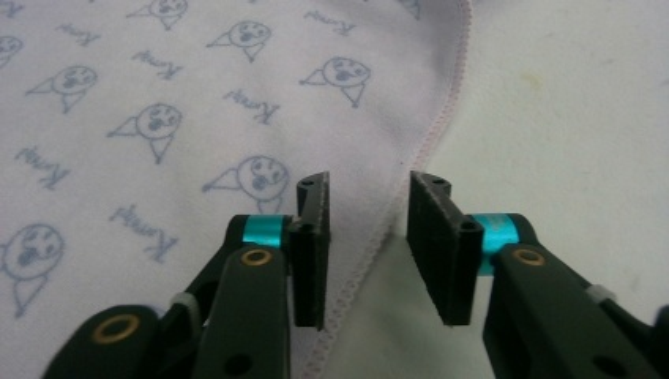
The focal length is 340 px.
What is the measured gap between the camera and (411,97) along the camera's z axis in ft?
0.463

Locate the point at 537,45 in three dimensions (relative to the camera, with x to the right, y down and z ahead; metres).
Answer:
(0.093, -0.066, 0.154)

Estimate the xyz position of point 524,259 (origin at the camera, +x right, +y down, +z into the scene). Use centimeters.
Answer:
(3.8, 1.4, 6.8)

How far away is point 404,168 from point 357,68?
5.9cm

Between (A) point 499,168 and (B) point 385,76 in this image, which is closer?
(A) point 499,168

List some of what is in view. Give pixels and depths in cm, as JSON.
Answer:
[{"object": "cloth", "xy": [160, 95], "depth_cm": 15.6}]

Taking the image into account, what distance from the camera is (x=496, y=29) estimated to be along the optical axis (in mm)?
161

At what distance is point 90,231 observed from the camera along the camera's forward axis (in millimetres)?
110

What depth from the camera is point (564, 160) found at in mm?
123

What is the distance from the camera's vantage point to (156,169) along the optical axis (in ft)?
0.423

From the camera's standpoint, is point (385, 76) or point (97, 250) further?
point (385, 76)

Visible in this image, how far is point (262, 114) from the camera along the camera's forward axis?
138 mm

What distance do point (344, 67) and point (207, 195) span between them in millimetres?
81

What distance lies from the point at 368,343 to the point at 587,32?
170mm

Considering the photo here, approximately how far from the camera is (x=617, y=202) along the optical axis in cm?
11.4

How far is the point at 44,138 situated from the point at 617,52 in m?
0.252

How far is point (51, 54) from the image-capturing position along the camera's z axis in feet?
0.581
